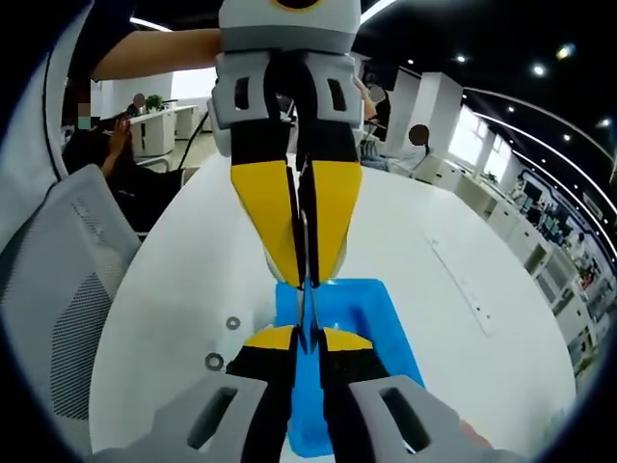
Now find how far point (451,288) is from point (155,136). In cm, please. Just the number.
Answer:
369
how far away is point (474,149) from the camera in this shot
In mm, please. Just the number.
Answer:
3483
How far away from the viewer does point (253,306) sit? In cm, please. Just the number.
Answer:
23
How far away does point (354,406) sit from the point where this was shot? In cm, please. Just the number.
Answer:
4
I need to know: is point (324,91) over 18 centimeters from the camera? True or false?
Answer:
false
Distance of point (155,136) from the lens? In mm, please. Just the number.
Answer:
2218
